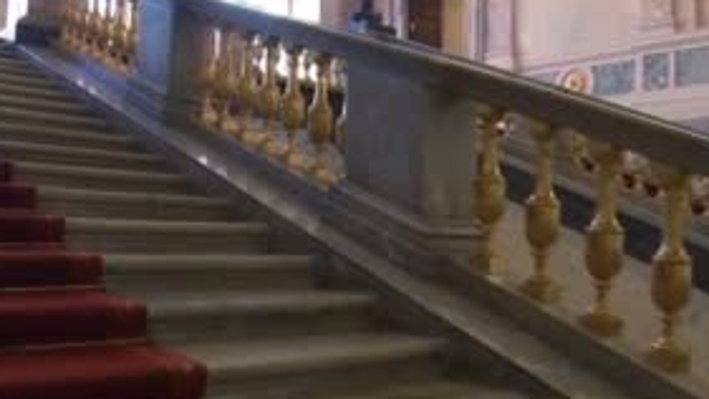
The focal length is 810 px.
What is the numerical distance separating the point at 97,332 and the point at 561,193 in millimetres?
2706

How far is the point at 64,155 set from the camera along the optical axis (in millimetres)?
3909

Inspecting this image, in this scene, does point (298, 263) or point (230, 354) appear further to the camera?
point (298, 263)

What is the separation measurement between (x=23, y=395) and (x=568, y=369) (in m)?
1.59

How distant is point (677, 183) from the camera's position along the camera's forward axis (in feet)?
8.05

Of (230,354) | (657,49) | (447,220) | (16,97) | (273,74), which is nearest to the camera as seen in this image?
(230,354)

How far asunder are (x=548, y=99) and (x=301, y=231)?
1.12 metres

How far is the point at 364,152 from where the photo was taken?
321cm

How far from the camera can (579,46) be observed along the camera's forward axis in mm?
11393

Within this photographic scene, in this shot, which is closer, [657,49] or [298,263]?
[298,263]

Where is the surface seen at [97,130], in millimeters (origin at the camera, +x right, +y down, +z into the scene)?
(-1494, -405, 4528)

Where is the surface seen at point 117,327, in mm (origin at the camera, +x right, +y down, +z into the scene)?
(-698, 375, 2280)

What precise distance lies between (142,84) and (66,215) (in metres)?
1.58

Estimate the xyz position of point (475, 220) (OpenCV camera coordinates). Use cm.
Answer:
(42, 8, 300)

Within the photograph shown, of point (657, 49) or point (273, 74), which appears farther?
point (657, 49)

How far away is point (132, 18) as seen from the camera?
5224 millimetres

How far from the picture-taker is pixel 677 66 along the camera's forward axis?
10177 millimetres

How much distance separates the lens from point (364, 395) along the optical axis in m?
2.40

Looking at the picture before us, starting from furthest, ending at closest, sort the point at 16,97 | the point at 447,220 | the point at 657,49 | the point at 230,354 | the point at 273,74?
the point at 657,49 > the point at 16,97 > the point at 273,74 > the point at 447,220 > the point at 230,354

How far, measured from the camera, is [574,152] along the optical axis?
4.39 meters

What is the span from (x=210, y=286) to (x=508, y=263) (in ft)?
3.89

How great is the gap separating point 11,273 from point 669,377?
1.99 metres

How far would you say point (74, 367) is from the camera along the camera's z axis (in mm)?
1952
